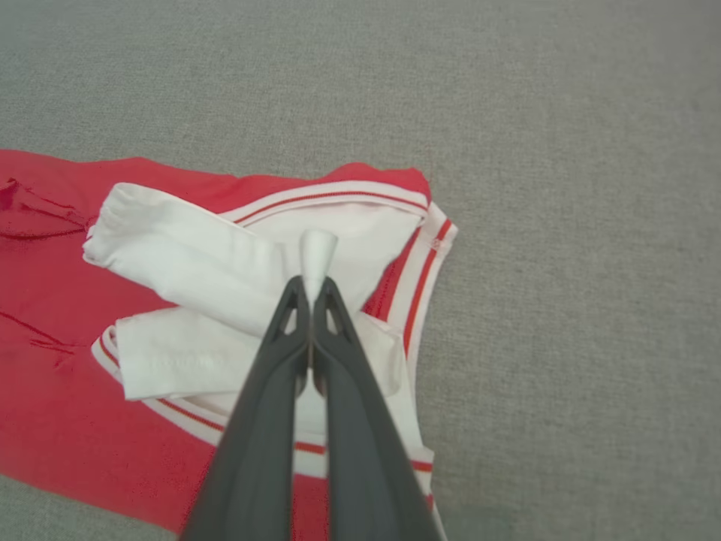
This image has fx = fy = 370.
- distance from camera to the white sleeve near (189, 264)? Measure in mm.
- 136 millimeters
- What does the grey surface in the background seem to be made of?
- Woven fabric
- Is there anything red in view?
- Yes, there is.
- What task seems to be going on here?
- A piece of clothing seems to be being folded.
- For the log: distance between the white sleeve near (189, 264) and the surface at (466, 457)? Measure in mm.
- 140 millimeters
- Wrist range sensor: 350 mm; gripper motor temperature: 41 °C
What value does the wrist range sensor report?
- 350 mm
